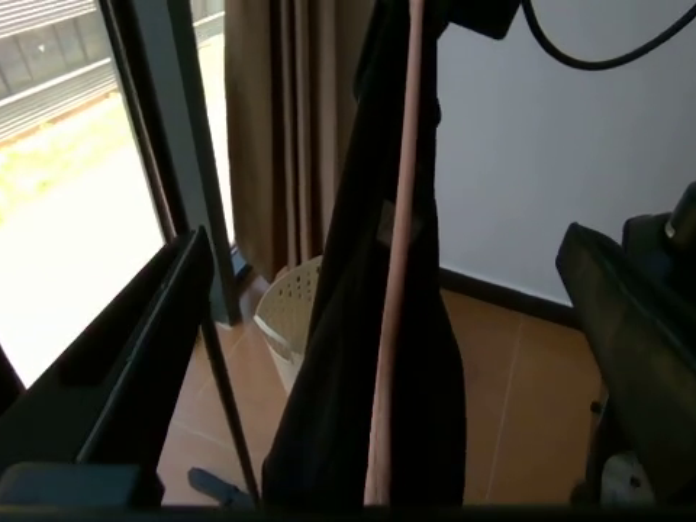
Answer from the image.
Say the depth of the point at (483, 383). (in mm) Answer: 1454 millimeters
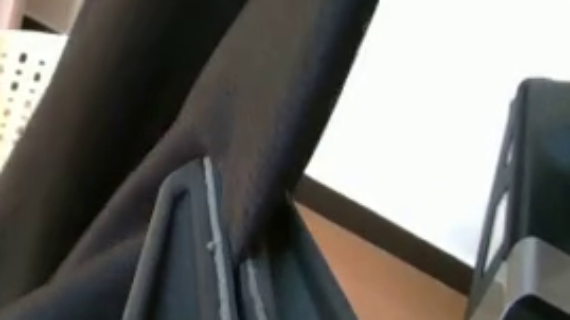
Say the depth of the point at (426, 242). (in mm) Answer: 1674 millimeters
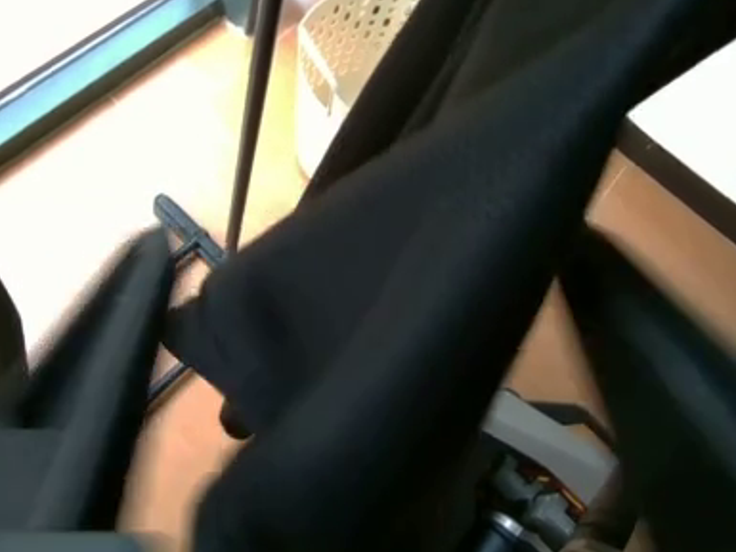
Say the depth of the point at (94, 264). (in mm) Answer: 1151 millimeters
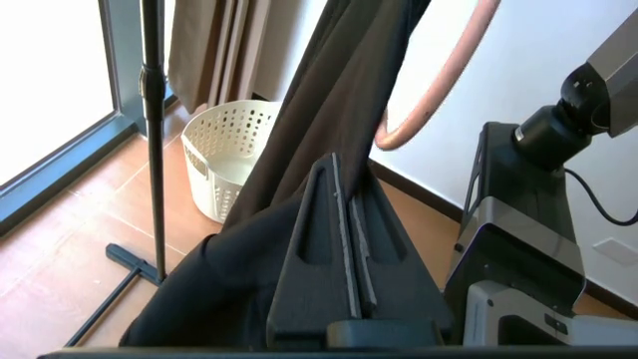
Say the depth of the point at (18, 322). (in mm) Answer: 874 millimeters
